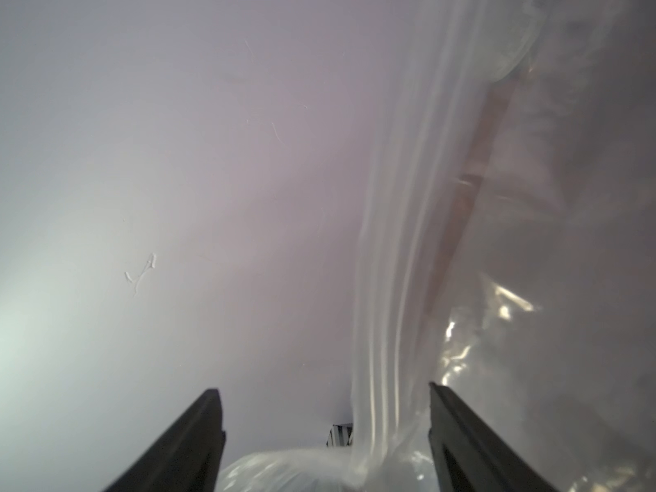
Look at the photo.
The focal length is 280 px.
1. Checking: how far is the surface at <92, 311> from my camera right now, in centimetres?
I'd estimate 34.5 cm.
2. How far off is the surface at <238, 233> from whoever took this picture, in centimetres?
Looks like 32.9 cm.
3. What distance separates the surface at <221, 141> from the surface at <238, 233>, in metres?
It's about 0.100 m.
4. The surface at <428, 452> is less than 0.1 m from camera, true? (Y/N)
N.
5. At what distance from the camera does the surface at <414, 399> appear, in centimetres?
33.9 cm from the camera.
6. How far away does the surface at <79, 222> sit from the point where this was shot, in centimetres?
Its depth is about 30.6 cm.
